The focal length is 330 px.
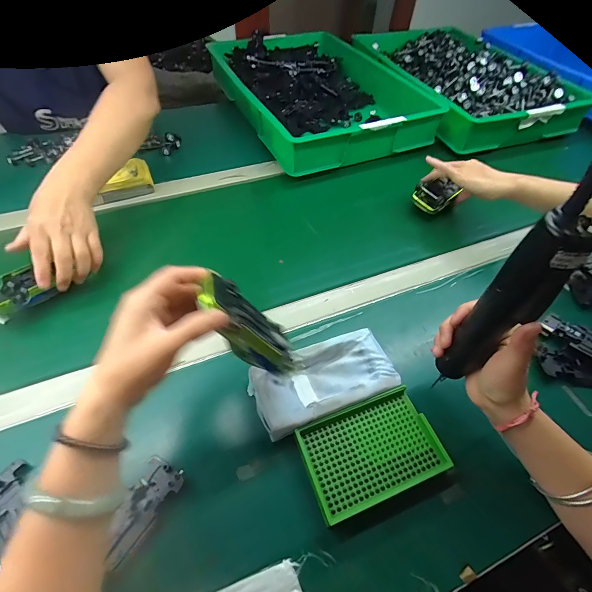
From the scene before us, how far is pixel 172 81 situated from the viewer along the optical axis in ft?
3.953

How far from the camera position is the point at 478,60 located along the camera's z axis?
84.2cm

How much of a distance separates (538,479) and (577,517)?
0.040 metres

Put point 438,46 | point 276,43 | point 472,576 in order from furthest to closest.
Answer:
point 438,46 > point 276,43 > point 472,576

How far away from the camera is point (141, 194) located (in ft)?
1.973

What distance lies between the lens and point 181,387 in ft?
1.591

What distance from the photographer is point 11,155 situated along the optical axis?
0.638 meters

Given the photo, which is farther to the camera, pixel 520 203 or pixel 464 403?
pixel 520 203

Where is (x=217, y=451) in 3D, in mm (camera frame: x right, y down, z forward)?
(-111, 221, 470)

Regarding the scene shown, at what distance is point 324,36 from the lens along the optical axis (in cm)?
97.3

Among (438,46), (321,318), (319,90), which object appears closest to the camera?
(321,318)

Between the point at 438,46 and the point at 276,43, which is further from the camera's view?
the point at 438,46

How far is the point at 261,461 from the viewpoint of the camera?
14.98 inches

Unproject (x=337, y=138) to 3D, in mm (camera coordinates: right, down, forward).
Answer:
(79, -298, 626)

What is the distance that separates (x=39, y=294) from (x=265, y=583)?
42.8cm

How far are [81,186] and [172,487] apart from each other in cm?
41.3

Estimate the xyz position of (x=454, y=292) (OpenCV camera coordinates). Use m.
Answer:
(0.237, -0.005, 0.495)

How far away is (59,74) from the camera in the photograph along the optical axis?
2.160 ft

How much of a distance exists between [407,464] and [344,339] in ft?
0.480

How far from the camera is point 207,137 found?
0.865 meters

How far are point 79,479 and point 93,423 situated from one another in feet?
0.125

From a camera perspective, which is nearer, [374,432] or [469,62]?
[374,432]

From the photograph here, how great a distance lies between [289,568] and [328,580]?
0.035m
